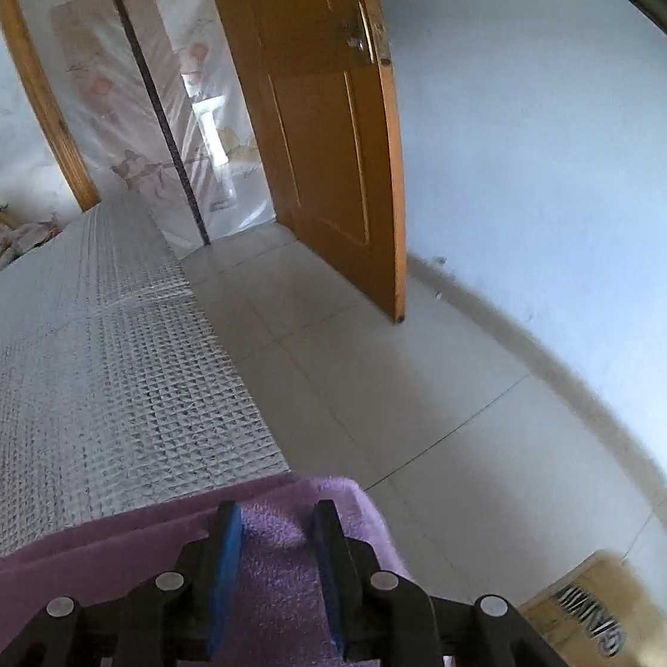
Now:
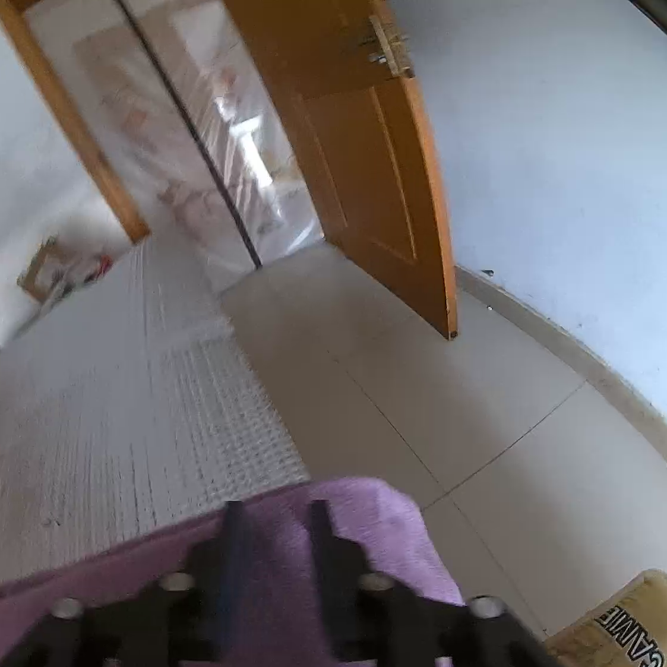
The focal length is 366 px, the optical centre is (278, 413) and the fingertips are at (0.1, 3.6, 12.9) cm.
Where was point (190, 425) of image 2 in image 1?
[147, 386]
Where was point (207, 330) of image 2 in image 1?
[165, 293]
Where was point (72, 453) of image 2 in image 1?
[14, 416]
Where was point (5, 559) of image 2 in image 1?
out of view
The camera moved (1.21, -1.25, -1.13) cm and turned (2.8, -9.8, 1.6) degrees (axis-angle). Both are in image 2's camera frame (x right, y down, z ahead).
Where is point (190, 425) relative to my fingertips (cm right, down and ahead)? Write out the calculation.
Match in image 1: (147, 386)
Lens distortion: too large to triangulate
Estimated depth ~ 19.8 cm
Right of the camera = (x - centre x) * depth / focal length = (190 - 278) * 19.8 / 366 = -4.8 cm
Down from the camera = (y - centre y) * depth / focal length = (425 - 413) * 19.8 / 366 = 0.6 cm
From the fingertips = (right, down, depth) - fingertips = (-4.8, 0.6, 19.8) - (0.1, 3.6, 12.9) = (-4.9, -3.0, 6.9) cm
Between the fingers? no
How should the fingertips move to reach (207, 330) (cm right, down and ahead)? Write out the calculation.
Match in image 1: (165, 293)
Lens distortion: too large to triangulate
Estimated depth ~ 25.6 cm
Right of the camera ~ -5.1 cm
Down from the camera ~ -6.0 cm
From the fingertips = (right, down, depth) - fingertips = (-5.1, -6.0, 25.6) - (0.1, 3.6, 12.9) = (-5.2, -9.6, 12.7) cm
Between the fingers? no
